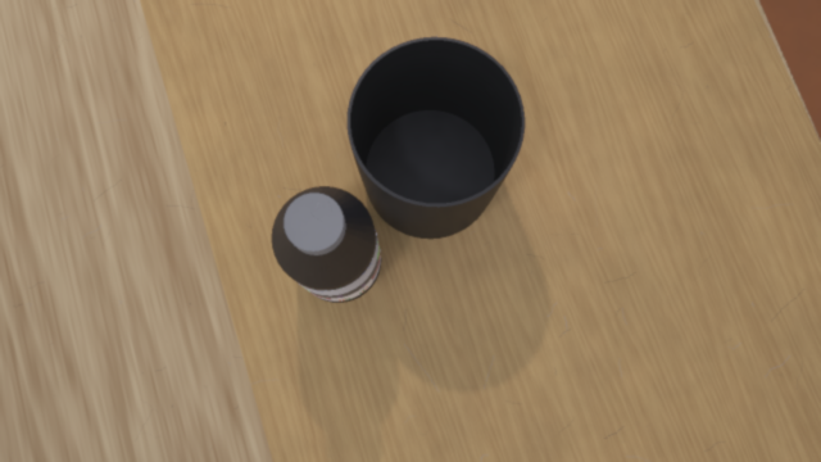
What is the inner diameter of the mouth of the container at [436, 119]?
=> 9.5 cm.
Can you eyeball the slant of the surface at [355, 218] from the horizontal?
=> 59 deg.
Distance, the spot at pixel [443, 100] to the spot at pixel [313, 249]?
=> 17.6 cm.
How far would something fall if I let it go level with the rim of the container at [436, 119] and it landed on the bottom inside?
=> 10.5 cm.
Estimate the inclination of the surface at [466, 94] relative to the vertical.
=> 2 deg.
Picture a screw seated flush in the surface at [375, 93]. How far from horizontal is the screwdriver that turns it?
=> 1 deg.
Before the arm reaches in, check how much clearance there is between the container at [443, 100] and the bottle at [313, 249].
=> 1.0 cm.
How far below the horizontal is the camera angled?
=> 79 deg.
